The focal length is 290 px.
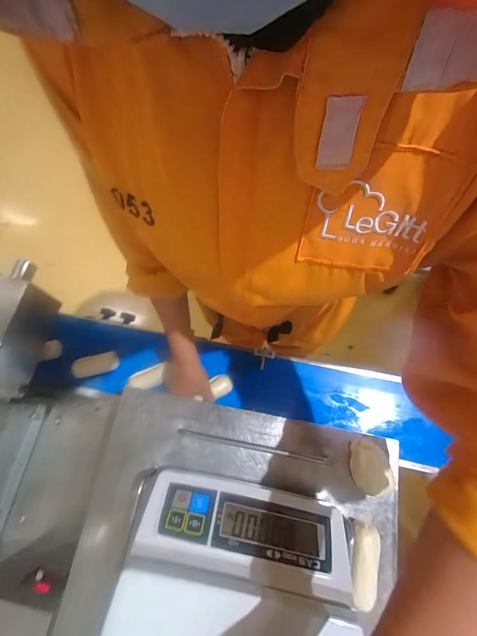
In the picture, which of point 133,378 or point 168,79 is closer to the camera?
point 168,79

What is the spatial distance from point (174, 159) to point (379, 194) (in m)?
0.143

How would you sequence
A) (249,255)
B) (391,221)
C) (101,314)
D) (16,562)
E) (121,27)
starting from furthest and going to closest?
1. (101,314)
2. (16,562)
3. (249,255)
4. (391,221)
5. (121,27)

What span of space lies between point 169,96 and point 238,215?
83 mm

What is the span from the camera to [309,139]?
164mm

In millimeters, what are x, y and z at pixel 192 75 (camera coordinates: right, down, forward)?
(-27, -141, 168)

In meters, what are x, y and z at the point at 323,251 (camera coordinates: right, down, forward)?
(0.065, -0.051, 0.221)

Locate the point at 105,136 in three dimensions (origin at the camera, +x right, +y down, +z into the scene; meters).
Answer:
(-0.106, -0.144, 0.229)

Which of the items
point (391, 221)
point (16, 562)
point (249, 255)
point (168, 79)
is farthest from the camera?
point (16, 562)

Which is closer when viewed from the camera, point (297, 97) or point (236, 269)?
point (297, 97)

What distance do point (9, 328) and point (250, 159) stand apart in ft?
1.681

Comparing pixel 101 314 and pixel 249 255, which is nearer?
pixel 249 255

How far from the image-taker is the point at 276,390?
607 millimetres

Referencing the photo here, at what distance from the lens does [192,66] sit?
0.541ft

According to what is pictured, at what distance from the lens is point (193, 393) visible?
53.7cm

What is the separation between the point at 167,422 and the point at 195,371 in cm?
11.7

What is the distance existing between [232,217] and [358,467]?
0.418 metres

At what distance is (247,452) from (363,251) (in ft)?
1.086

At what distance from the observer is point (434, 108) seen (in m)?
0.150

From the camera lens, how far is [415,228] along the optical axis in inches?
7.71

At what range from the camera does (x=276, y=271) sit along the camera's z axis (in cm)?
24.4

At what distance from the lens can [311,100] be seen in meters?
0.151

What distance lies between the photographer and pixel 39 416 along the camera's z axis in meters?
0.634
